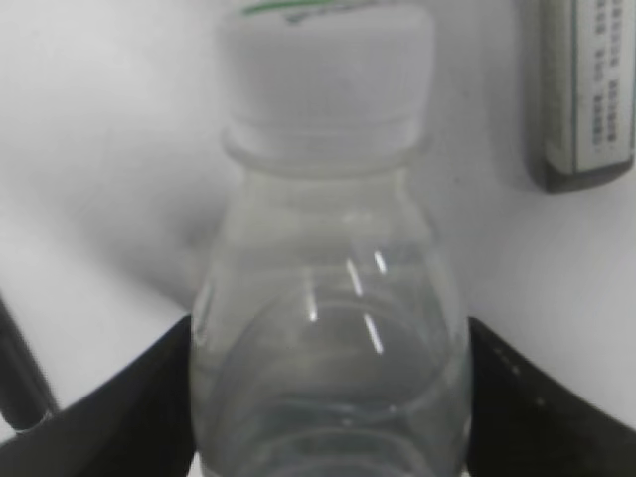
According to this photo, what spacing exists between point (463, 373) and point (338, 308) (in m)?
0.035

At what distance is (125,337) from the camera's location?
138 millimetres

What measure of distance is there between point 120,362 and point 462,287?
10.0 centimetres

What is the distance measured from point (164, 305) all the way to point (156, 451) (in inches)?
2.05

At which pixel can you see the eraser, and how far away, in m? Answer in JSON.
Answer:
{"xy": [586, 89], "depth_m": 0.098}

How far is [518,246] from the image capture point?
12.8cm

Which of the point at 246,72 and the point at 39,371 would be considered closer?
the point at 246,72

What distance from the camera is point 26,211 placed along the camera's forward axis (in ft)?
0.385

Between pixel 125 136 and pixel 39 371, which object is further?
pixel 39 371

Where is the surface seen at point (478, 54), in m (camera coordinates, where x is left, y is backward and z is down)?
(-0.034, -0.103, -0.035)

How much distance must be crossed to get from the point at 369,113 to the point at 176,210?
5.1 cm

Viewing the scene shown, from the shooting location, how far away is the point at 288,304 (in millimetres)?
127

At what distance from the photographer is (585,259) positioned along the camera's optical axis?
0.131m

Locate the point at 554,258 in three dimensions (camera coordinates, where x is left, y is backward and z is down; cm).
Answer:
(-6.3, -13.1, 1.0)

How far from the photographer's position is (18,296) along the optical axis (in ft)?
0.426

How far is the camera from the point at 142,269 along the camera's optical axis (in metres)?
0.127

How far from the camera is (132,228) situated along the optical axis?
0.121 m

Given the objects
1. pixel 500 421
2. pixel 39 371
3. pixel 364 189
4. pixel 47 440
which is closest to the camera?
pixel 47 440
